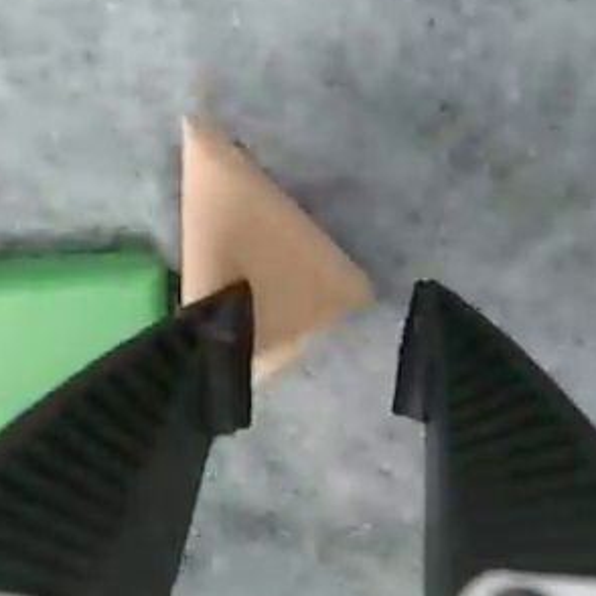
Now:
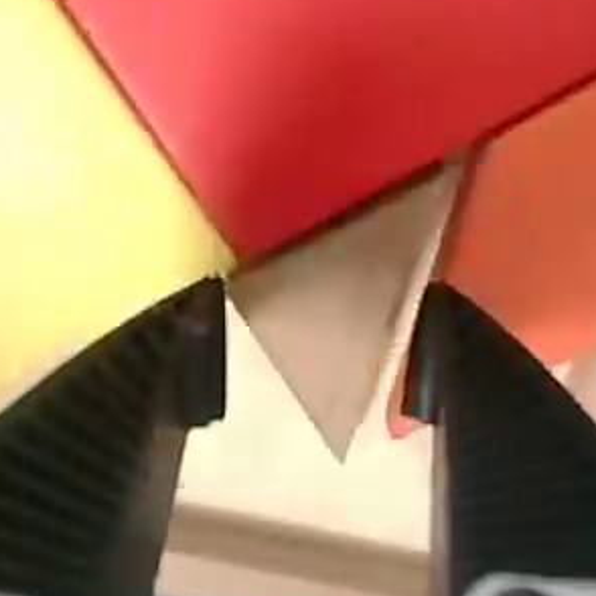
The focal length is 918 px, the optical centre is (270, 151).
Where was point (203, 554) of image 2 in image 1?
out of view
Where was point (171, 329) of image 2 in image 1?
on the gripper
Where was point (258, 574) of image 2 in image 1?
out of view
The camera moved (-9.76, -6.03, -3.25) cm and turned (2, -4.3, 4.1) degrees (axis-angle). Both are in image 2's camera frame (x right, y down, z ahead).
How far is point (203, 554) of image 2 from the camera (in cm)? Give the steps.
In image 1: out of view, so can't triangulate
Depth ≈ 14.5 cm
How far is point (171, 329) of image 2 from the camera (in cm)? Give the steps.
In image 1: it moves with the camera, so can't triangulate
Depth ≈ 11.2 cm
